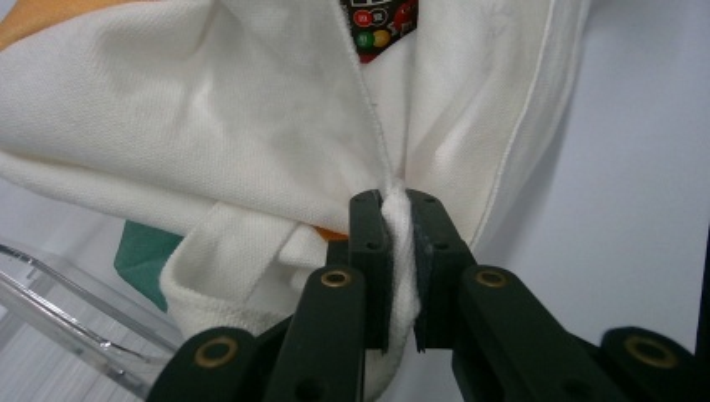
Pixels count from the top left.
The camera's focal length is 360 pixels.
How far are the spot at (623,134) and the spot at (680,175) from each other in meters? The distance is about 0.027 m.
Between the spot at (623,134) and the spot at (300,133), what's closest to the camera? That's the spot at (300,133).
Report the point-to-point distance between the spot at (474,153) and the spot at (486,151). (Unit: meters) 0.005 m
Now find how far the spot at (300,133) is from the spot at (200,44). (Unit: meters) My estimate is 0.042 m.
The spot at (39,287) or the spot at (200,44), which one's closer? The spot at (200,44), by the look of it.
